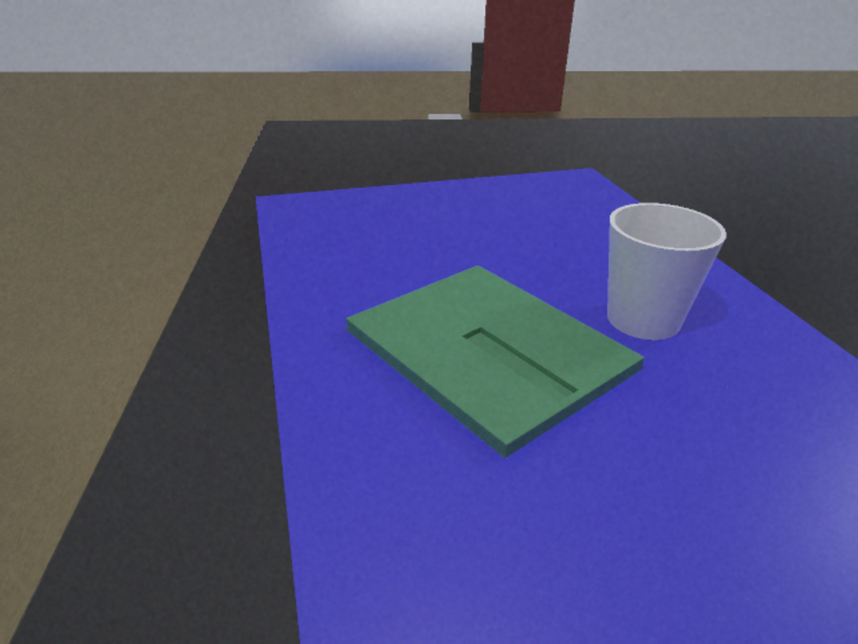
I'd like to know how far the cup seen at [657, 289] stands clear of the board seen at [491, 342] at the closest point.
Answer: 1.0 inches.
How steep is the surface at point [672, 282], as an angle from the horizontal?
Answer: 81 deg.
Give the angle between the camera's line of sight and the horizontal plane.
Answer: 34 deg.
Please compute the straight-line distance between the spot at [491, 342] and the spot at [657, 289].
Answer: 4.5 inches.
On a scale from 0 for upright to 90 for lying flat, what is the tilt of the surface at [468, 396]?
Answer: 90 deg.
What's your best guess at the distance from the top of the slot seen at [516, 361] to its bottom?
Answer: 0.2 inches.
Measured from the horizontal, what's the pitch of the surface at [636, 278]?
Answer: 82 deg.
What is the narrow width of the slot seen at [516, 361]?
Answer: 0.7 inches.
